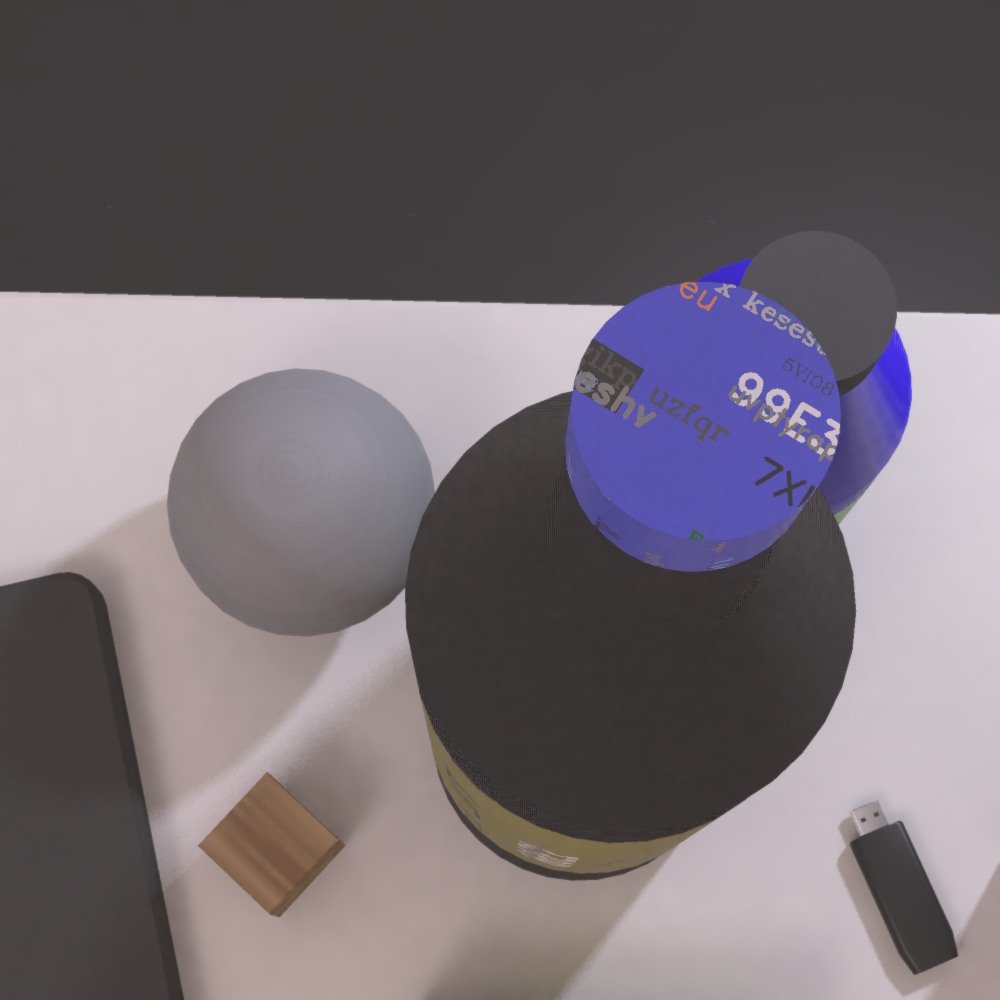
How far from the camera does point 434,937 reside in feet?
1.635

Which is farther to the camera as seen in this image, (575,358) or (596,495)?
(575,358)

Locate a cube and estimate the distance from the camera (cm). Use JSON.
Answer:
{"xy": [271, 845], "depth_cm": 47.9}

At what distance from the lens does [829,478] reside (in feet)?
1.320

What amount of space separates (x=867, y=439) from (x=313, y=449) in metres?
0.133

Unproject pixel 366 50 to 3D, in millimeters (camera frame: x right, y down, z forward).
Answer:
(-86, -290, 1266)

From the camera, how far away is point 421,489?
1.565 feet

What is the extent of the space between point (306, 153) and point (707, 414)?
106.3 centimetres

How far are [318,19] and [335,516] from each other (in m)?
0.875

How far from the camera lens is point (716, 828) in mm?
505

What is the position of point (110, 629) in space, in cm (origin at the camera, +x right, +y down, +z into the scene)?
(-10.2, 3.4, 51.2)

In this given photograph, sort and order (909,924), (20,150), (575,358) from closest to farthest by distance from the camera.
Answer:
(909,924) < (575,358) < (20,150)

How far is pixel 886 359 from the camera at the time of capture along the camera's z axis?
1.301 feet

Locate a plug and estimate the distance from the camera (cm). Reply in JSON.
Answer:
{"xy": [901, 890], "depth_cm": 49.6}

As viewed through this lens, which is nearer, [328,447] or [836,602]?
[836,602]

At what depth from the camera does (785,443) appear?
217 mm

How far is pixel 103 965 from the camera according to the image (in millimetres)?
484

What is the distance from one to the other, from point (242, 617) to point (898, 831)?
0.175m

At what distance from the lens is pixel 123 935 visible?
1.595 ft
